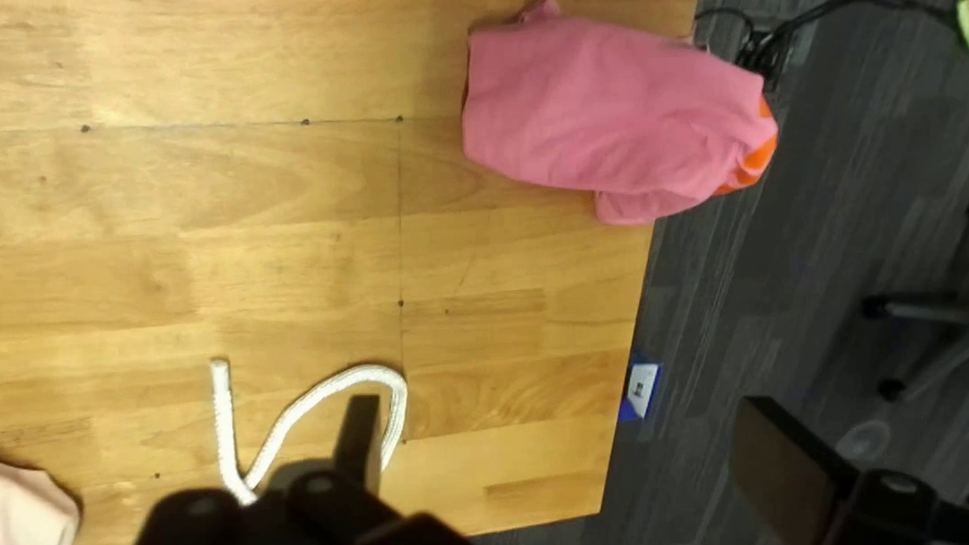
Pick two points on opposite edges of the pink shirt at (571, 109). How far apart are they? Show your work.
Physical size ≈ 21.0 cm
Edges: (467, 76), (763, 170)
Size in the image = √((763 - 467)² + (170 - 76)²) = 311 px
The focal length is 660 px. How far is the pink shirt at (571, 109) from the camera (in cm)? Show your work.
Depth = focal length · physical size / size in the image = 660 · 21.0 / 311 = 44.6 cm
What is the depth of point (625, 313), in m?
0.62
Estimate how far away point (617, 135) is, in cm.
43.6
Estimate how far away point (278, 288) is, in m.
0.53
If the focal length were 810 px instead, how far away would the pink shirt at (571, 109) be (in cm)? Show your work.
Depth = focal length · physical size / size in the image = 810 · 21.0 / 311 = 54.7 cm
